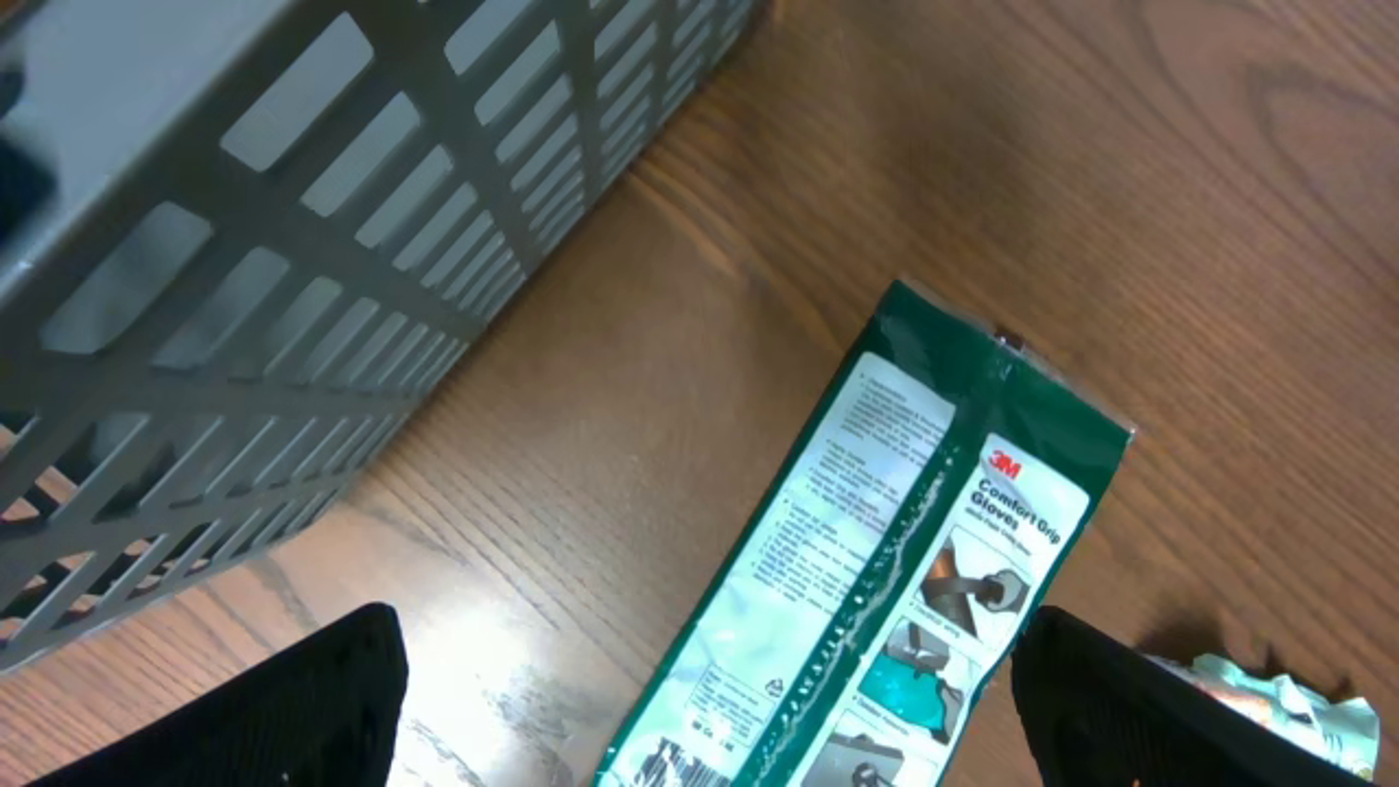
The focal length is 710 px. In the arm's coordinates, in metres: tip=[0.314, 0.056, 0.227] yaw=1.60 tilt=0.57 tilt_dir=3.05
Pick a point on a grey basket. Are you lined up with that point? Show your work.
Grey basket: pixel (254, 283)
Going straight down, the gripper lands at: (661, 524)
Offset right in the picture ~ -0.077 m
Offset up in the picture ~ 0.056 m
Picture right, in the arm's axes = (cos(yaw), sin(yaw)) = (cos(1.60), sin(1.60)) = (-0.029, 1.000)
Picture up, in the arm's axes = (-sin(yaw), cos(yaw)) = (-1.000, -0.029)
Move = offset right * picture right + offset up * picture up = -0.077 * (-0.029, 1.000) + 0.056 * (-1.000, -0.029) = (-0.054, -0.079) m
Target = tip + move = (0.314, 0.056) + (-0.054, -0.079) = (0.260, -0.023) m
Length of the move = sqrt((-0.054)**2 + (-0.079)**2) = 0.096 m
Lined up (within 0.02 m)? 0.096 >= 0.02, so no
